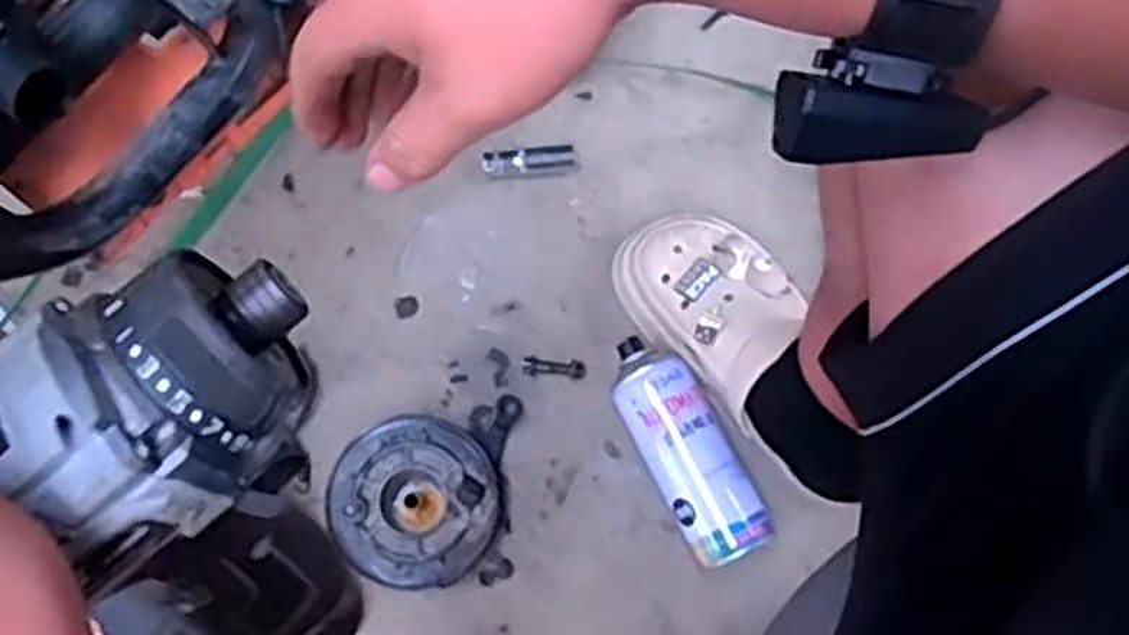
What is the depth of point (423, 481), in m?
0.768
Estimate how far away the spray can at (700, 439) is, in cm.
79.2
